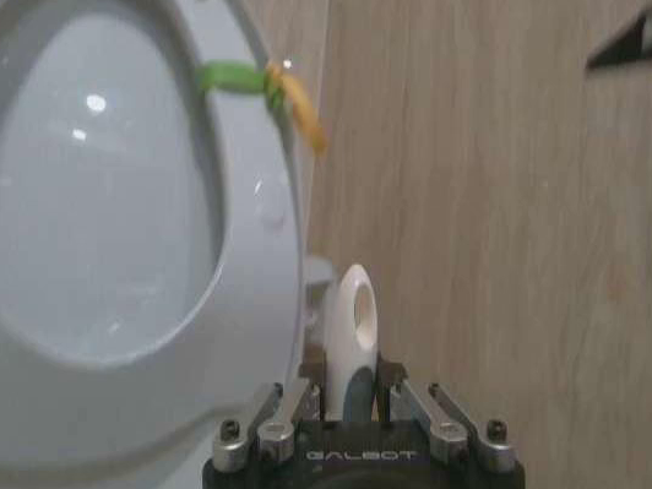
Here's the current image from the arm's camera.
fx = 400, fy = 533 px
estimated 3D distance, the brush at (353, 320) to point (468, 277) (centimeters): 45.4
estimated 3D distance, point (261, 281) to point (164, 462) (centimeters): 14.7
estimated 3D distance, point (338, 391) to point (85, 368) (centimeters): 20.5
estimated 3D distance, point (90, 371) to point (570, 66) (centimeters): 61.1
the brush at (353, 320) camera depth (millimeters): 203
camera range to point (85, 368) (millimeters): 291
